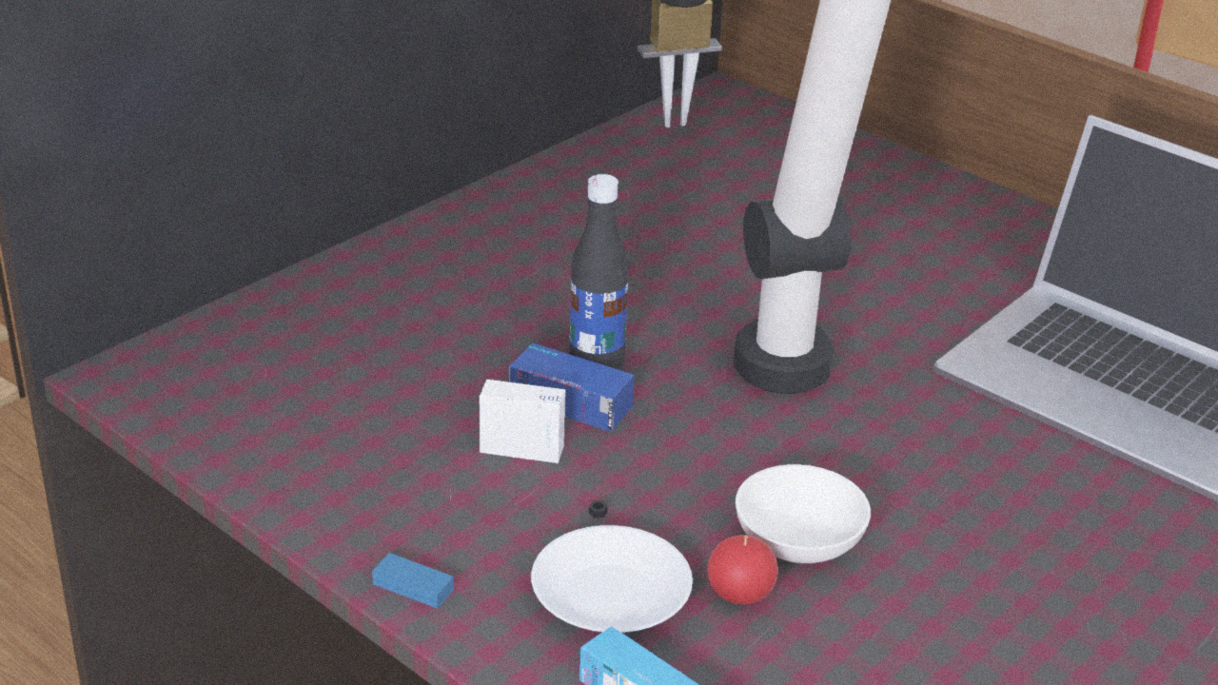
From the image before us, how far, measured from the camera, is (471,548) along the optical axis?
1675 millimetres

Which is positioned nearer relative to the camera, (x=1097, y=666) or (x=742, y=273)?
(x=1097, y=666)

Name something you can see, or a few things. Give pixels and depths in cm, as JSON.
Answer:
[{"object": "bottle", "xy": [599, 281], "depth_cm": 183.5}, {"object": "box", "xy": [521, 420], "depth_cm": 176.8}]

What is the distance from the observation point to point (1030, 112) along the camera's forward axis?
2.240 meters

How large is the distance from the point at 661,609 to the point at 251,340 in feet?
2.028

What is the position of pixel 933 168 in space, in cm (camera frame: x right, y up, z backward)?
(42.9, 23.0, -234.7)

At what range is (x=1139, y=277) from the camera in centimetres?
200.5

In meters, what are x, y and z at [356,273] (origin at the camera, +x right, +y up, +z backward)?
(-0.296, 0.081, -2.080)

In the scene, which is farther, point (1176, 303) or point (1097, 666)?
point (1176, 303)

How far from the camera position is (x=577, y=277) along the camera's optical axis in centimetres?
184.6

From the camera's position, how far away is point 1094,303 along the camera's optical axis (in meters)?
2.043

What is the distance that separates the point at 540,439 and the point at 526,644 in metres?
0.268

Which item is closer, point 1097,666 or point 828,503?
point 1097,666

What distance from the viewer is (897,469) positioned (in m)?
1.800

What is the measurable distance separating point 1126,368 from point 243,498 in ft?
3.132

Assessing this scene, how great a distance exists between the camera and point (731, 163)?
7.682ft

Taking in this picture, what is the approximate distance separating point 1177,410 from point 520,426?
69.9 cm

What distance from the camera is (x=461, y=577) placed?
164.1 centimetres
